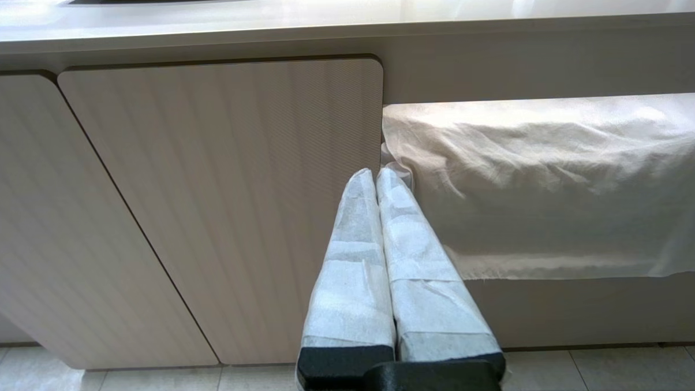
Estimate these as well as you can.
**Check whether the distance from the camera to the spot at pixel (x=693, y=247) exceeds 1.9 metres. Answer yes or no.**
no

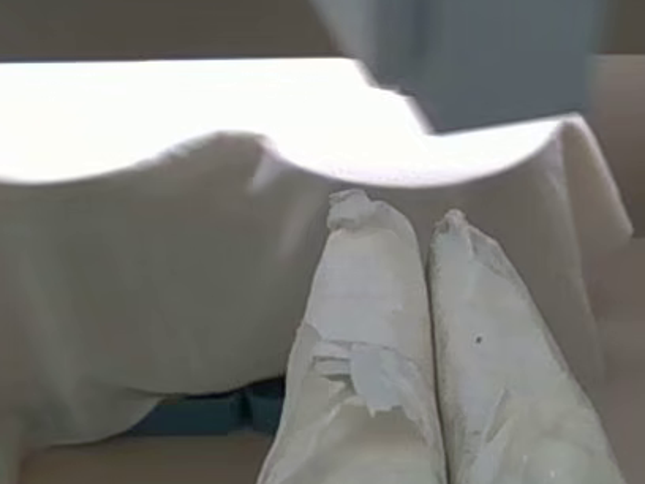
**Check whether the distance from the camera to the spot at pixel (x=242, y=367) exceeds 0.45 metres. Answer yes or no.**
yes

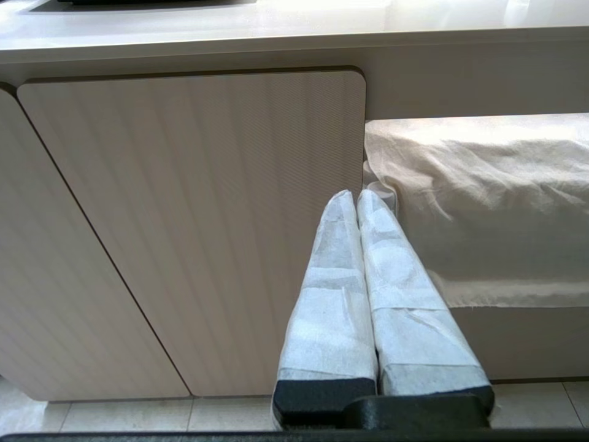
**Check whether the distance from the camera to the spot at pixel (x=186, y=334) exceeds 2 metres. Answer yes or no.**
no

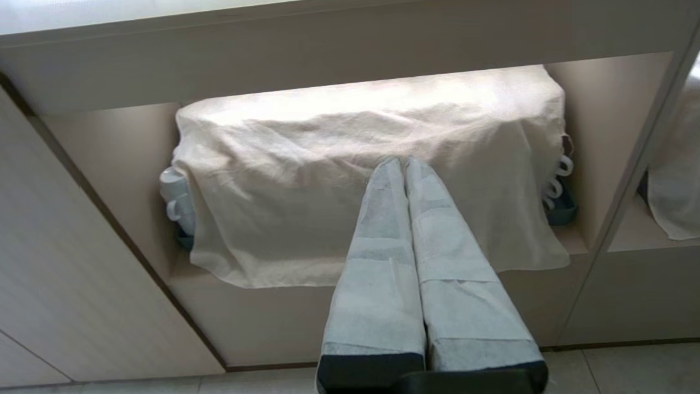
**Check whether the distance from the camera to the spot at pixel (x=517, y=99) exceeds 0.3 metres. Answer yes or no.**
yes

